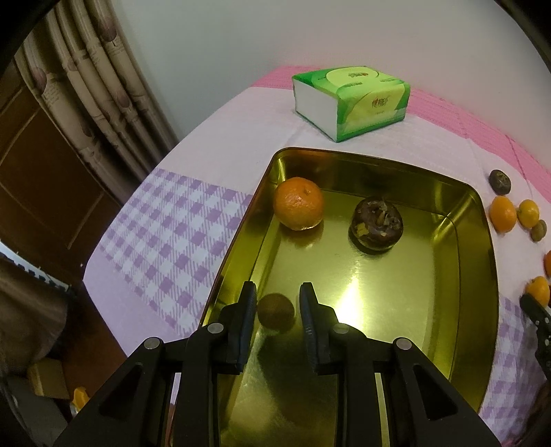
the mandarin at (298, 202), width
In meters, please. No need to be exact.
approx. 0.04 m
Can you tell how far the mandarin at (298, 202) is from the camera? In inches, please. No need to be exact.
approx. 6 in
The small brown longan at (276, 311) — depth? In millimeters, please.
approx. 145 mm
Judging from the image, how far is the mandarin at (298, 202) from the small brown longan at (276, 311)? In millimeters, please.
approx. 80 mm
